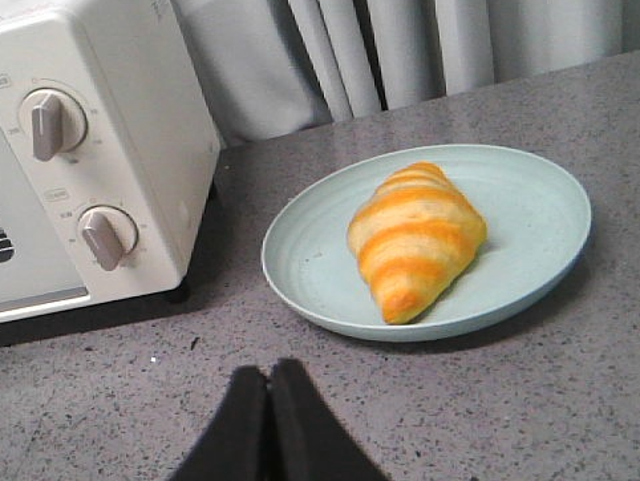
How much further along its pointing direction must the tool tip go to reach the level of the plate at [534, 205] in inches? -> 11.7 in
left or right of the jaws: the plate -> Right
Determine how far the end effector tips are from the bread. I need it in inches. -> 10.5 in
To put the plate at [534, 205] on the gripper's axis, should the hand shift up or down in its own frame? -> Down
